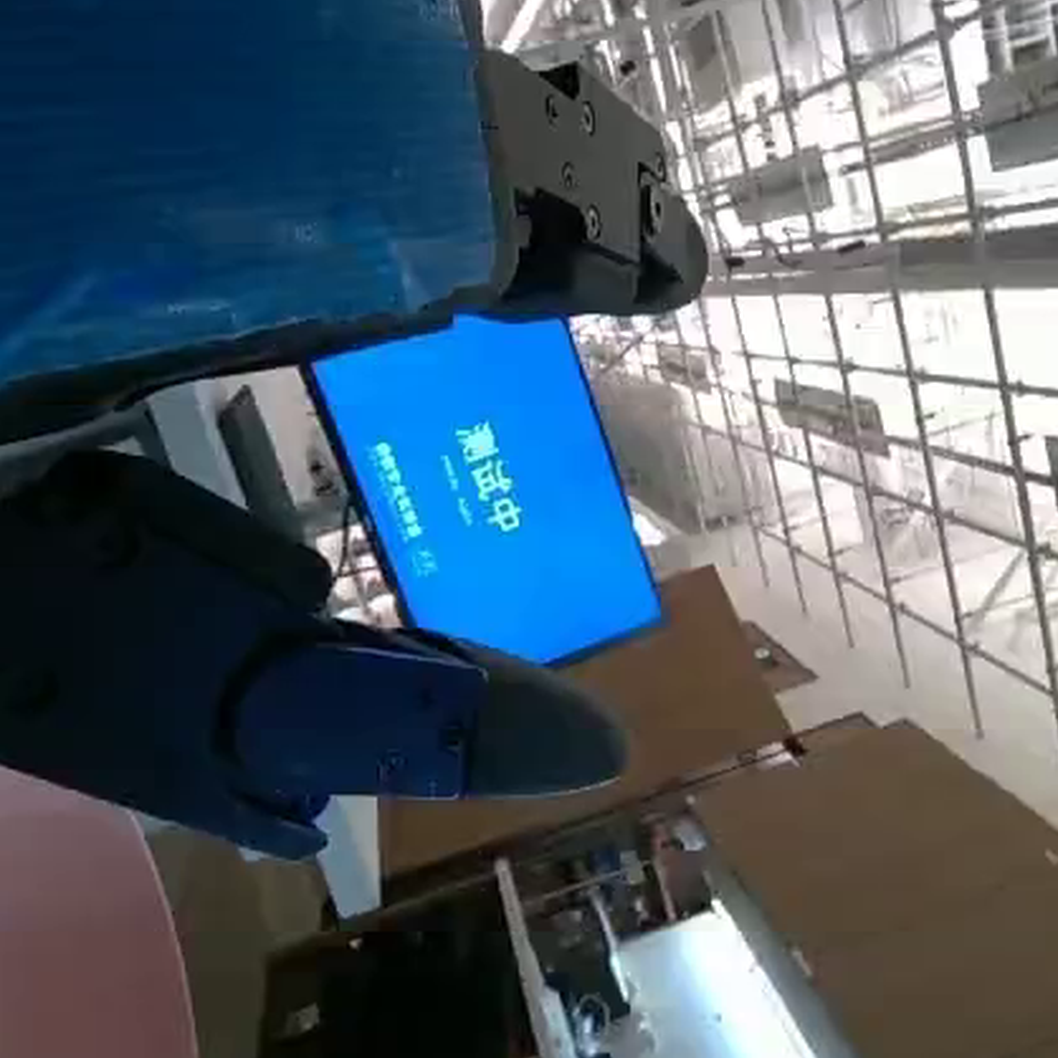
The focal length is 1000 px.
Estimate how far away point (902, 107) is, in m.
3.565
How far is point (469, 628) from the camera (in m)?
1.323
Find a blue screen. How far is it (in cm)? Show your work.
Pixel: (482, 487)
Edge pixels: (370, 536), (609, 451)
Size in pixels = √((609 − 370)² + (536 − 451)²) = 254 px
Physical size ≈ 33.3 cm
Depth = focal length × physical size / size in pixels = 1000 × 33.3 / 254 = 131.1 cm
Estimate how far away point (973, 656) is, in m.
3.879
